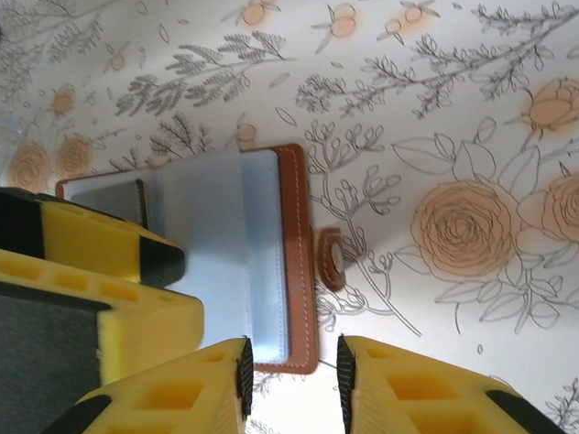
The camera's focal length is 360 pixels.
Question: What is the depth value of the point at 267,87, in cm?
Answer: 17.4

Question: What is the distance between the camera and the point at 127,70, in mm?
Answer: 206

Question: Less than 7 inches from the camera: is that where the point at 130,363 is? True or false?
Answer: True.

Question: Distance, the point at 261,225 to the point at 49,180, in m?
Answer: 0.155

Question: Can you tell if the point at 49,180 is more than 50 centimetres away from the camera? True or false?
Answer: False.

